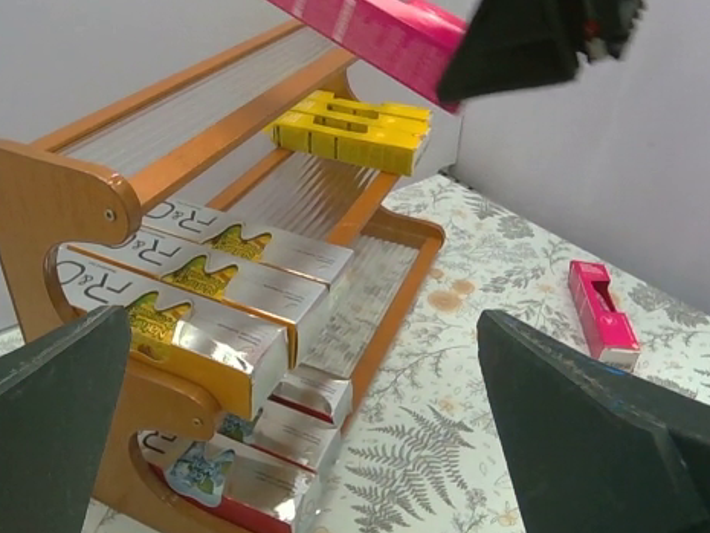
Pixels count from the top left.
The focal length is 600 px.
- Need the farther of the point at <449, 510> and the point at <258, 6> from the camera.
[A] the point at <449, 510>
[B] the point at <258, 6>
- B
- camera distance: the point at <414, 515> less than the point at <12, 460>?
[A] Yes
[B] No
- B
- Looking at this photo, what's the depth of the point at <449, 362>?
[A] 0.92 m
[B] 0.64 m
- B
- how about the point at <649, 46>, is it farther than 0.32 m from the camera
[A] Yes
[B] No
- A
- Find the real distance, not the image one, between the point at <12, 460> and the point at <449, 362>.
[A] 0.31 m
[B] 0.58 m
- B
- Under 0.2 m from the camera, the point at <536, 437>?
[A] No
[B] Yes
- B
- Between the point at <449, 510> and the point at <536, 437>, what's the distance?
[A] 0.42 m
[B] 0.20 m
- A
